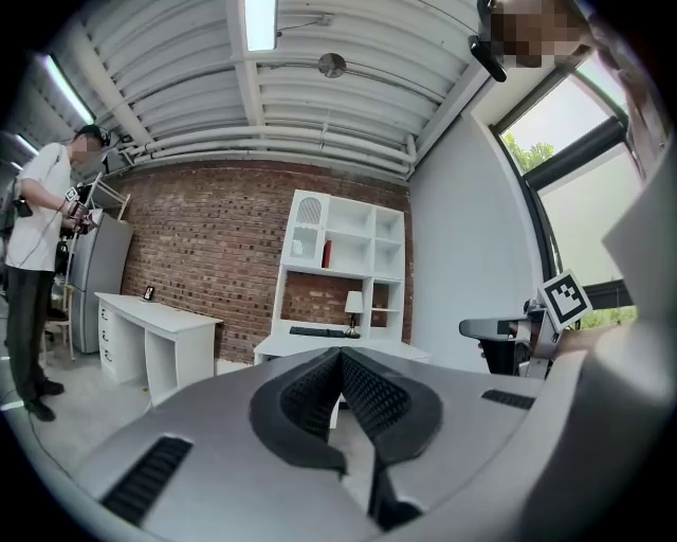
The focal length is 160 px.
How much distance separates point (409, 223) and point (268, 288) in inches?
66.91

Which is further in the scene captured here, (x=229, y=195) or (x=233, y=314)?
(x=229, y=195)

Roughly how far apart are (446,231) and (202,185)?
2.623 metres

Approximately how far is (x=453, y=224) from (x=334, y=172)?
139.5 centimetres

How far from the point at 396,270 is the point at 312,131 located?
1537mm

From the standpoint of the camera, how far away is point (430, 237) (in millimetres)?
1469

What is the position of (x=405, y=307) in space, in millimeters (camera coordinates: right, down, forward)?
(697, 383, 1578)

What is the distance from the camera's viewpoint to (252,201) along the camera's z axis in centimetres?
147.4

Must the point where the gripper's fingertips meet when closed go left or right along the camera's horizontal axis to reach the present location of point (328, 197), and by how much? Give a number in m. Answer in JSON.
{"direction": "left", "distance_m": 0.096}

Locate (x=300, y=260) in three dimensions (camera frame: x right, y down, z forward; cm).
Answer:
(-27.8, -7.3, 115.1)

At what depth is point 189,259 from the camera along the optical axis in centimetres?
125.8

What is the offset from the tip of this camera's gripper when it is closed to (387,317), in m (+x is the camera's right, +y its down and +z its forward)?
(0.451, 0.382, 1.330)

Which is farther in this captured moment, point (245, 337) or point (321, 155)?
point (321, 155)

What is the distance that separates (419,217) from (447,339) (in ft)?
4.225

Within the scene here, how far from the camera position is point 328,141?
1.320m

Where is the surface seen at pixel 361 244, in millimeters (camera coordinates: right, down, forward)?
(205, -247, 1447)

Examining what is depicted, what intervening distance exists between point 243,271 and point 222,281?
0.228m

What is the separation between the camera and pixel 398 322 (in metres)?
1.250

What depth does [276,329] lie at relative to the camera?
1126 mm

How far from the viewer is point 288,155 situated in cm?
148.1

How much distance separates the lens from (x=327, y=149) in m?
1.406

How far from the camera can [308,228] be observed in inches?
47.23

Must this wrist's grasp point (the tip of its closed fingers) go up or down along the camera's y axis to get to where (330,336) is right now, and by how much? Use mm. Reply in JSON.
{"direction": "down", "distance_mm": 456}

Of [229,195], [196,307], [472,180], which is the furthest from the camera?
[229,195]

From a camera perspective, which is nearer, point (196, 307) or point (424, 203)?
point (196, 307)

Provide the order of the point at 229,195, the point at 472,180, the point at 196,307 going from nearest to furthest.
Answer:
the point at 472,180 < the point at 196,307 < the point at 229,195

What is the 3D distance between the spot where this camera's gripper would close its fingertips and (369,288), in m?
1.193
